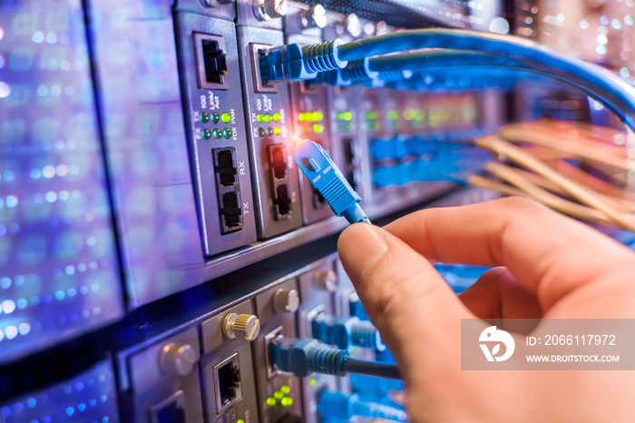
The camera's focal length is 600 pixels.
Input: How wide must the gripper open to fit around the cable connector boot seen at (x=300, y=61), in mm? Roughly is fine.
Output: 11 mm
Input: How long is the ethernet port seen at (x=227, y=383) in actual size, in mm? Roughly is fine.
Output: 18 mm
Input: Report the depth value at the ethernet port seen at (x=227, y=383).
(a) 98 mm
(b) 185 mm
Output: b
